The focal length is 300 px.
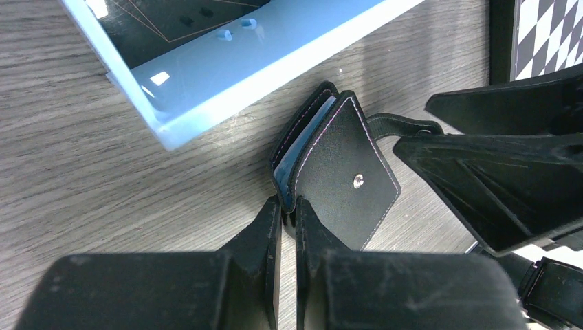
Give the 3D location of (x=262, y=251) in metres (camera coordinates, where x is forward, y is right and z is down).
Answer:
(0.080, -0.008, 0.023)

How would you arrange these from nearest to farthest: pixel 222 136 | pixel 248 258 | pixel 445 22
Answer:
1. pixel 248 258
2. pixel 222 136
3. pixel 445 22

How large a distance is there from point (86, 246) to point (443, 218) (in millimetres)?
339

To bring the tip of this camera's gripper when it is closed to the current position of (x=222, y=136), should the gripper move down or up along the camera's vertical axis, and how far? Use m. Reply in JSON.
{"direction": "up", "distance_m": 0.032}

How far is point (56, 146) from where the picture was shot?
0.098m

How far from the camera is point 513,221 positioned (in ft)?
0.497

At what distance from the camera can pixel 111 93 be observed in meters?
0.103

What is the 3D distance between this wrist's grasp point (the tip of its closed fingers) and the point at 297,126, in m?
0.039

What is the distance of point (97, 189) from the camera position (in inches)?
4.34

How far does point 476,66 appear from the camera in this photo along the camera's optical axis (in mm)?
268

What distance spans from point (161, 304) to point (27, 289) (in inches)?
4.55

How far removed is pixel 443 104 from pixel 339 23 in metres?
0.179

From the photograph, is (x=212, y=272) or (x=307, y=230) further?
(x=307, y=230)

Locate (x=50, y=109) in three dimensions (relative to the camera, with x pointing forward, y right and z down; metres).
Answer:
(0.094, -0.077, -0.018)

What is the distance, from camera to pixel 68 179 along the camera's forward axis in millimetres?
103

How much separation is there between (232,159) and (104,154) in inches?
2.08

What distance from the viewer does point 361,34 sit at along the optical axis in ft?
0.198

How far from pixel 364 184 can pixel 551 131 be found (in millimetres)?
119

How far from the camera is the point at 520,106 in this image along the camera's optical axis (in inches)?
7.14

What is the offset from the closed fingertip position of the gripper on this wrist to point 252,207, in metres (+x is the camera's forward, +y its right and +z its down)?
(0.010, -0.018, 0.004)

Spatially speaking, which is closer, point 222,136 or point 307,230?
point 307,230

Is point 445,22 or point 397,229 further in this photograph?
point 397,229

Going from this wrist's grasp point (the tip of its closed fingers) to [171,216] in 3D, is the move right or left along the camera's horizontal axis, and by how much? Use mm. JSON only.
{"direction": "left", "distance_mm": 50}

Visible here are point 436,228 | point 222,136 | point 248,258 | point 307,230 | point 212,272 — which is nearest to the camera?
point 212,272

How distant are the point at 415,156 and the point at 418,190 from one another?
121 millimetres

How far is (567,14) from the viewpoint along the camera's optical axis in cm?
31.3

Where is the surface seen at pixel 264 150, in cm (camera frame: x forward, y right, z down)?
(15.2, -1.4, -0.8)
